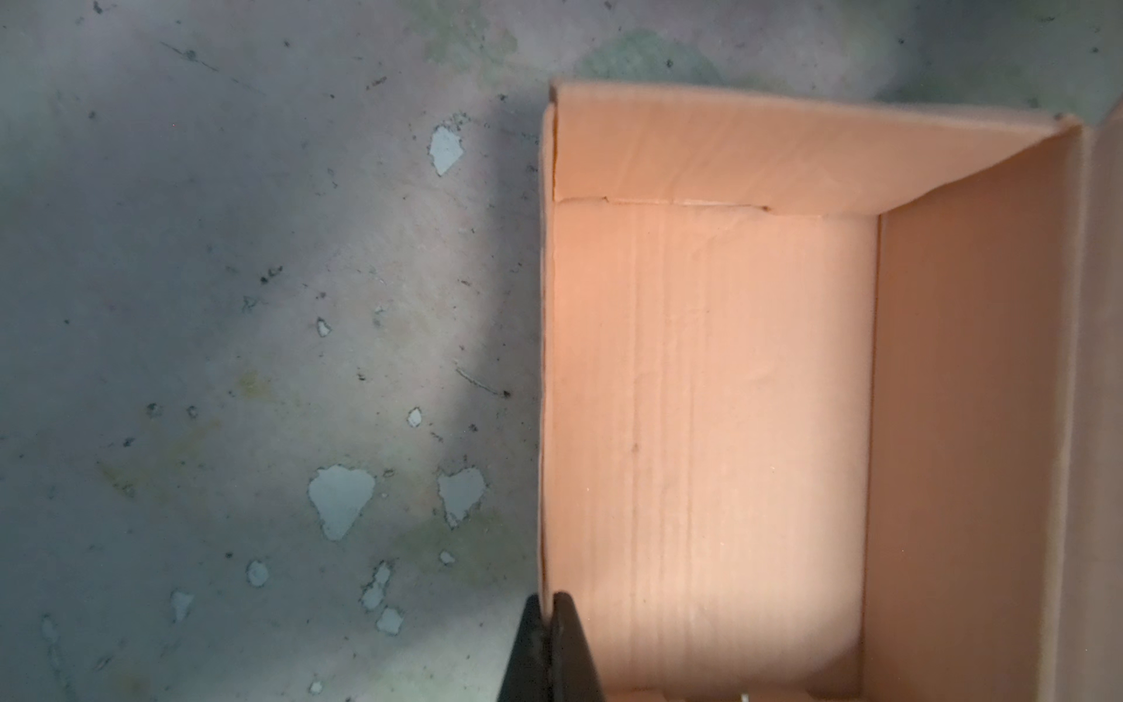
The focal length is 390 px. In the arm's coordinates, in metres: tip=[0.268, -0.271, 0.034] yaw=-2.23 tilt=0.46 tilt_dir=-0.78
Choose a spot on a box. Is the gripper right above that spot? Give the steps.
Box: at (832, 515)
Where the gripper would land: (537, 560)
Offset right in the image: about 0.093 m
Offset up in the image: about 0.012 m
Image right, in the arm's axes = (cos(yaw), sin(yaw)) = (cos(-2.23), sin(-2.23)) = (-0.612, -0.790)
Image up, in the arm's axes = (-sin(yaw), cos(yaw)) = (0.790, -0.612)
Move = offset right * image right + offset up * image up = 0.093 * (-0.612, -0.790) + 0.012 * (0.790, -0.612) = (-0.047, -0.081) m
New position = tip + move = (0.268, -0.271) + (-0.047, -0.081) = (0.221, -0.352) m
Length of the move = sqrt((-0.047)^2 + (-0.081)^2) = 0.094 m
Lined up (within 0.02 m)? 0.094 >= 0.02, so no
